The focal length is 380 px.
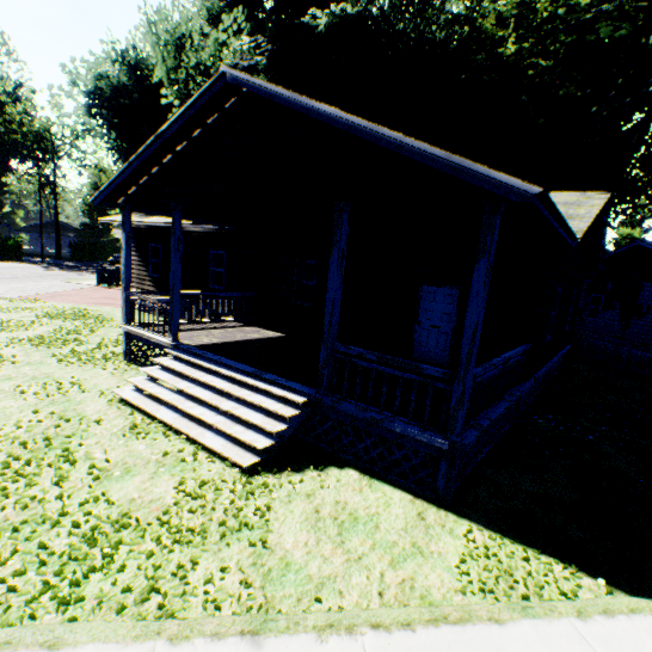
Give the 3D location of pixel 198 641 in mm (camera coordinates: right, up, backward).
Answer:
(-1092, -2745, -3245)

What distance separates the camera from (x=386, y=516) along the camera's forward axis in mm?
5310

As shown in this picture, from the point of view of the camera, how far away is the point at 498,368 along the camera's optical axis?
7.09 metres

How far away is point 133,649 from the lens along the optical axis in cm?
315

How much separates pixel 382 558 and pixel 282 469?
2298mm

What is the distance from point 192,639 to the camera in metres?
3.26

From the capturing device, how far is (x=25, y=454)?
6.13 metres

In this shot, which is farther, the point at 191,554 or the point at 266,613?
the point at 191,554

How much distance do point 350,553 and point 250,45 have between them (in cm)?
2217

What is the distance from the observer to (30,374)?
9.78 meters

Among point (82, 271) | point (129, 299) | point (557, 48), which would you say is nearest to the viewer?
point (129, 299)

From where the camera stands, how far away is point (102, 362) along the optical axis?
36.9 ft

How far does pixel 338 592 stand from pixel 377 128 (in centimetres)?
575

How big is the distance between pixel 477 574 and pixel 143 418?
21.0ft

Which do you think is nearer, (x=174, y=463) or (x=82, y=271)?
(x=174, y=463)

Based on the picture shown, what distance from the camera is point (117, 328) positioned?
16.0 m

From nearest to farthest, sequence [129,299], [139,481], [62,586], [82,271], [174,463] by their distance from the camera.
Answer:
[62,586]
[139,481]
[174,463]
[129,299]
[82,271]

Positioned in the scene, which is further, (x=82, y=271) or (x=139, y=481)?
(x=82, y=271)

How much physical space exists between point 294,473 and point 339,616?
9.10 ft

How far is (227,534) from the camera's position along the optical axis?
4.71 metres

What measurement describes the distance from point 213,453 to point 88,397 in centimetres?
387

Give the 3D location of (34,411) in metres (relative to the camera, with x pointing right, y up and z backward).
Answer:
(-5.60, -1.68, -7.57)

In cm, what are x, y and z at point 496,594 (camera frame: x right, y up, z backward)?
(193, -303, -409)
